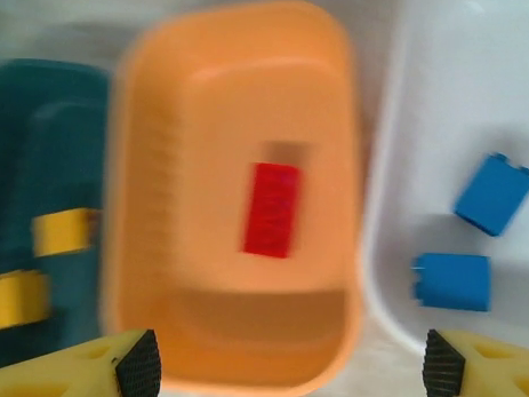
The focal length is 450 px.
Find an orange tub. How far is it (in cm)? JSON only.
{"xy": [225, 90], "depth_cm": 35.8}
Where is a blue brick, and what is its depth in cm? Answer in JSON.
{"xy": [489, 203], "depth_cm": 26.4}
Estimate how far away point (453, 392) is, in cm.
7.9
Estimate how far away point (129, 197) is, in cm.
31.3
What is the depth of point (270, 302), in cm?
32.4
